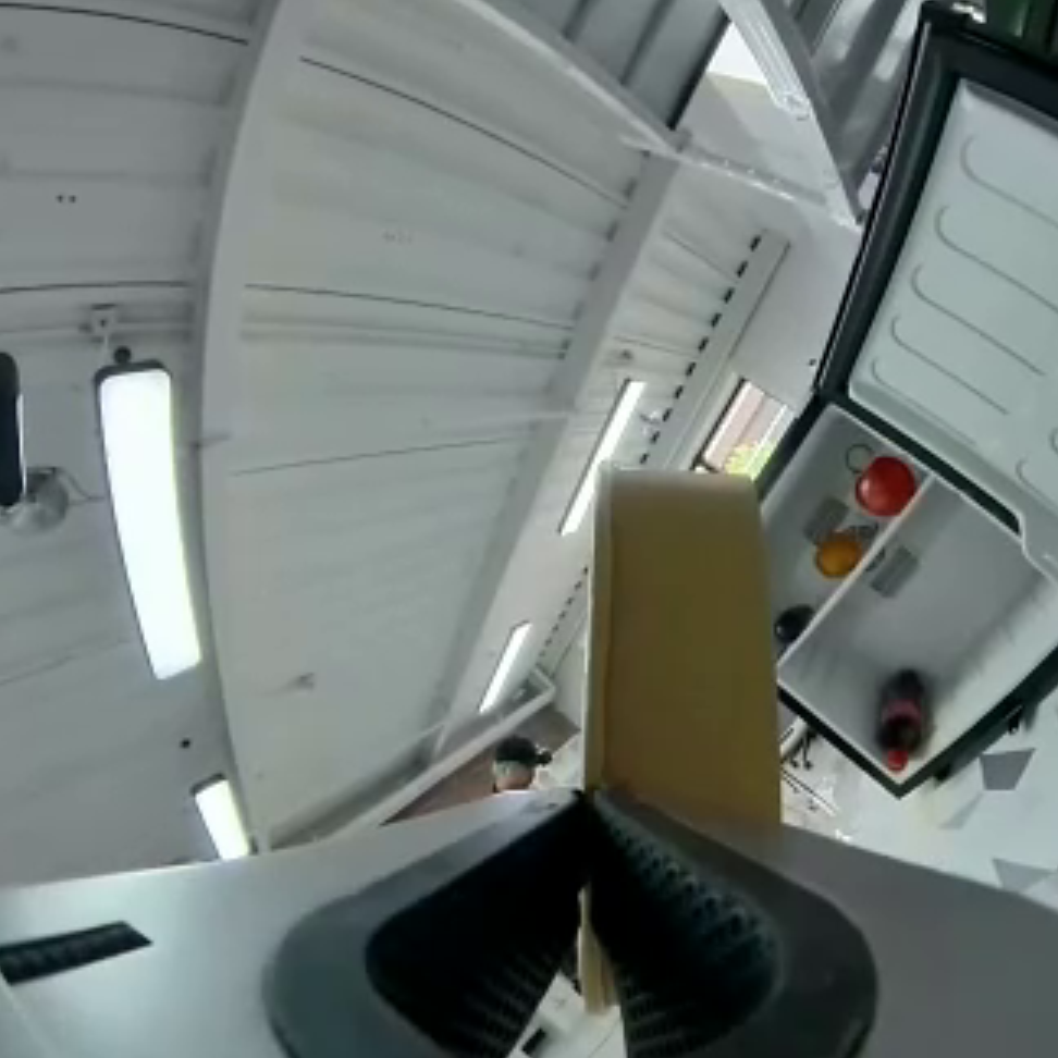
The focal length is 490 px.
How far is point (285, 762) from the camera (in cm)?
295.8
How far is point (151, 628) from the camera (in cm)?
130.2
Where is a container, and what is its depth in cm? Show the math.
Pixel: (677, 638)
Opposite edges: (592, 648), (769, 648)
Size in the image = 769 - 592 = 177 px
Real size ≈ 4.5 cm
Depth = focal length · real size / size in the image = 490 · 4.5 / 177 = 12.5 cm
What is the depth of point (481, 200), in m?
1.72
